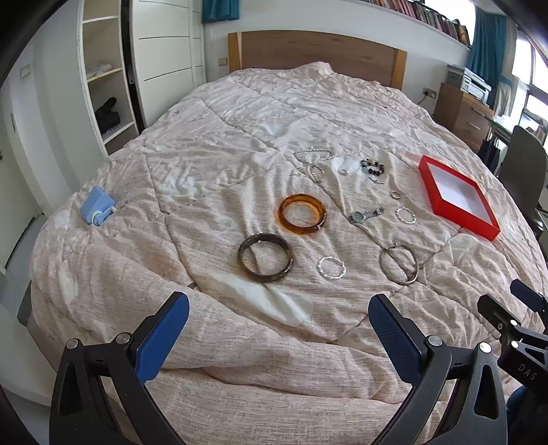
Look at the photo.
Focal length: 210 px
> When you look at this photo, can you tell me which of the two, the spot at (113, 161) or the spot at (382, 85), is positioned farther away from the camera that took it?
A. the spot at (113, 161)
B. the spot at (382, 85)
B. the spot at (382, 85)
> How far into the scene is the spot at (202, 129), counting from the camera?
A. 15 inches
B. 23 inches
B. 23 inches
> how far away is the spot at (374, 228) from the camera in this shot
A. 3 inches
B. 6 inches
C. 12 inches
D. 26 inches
C. 12 inches
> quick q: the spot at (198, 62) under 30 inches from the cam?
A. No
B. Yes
A. No
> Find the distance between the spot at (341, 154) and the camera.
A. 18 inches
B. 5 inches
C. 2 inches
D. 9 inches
A. 18 inches
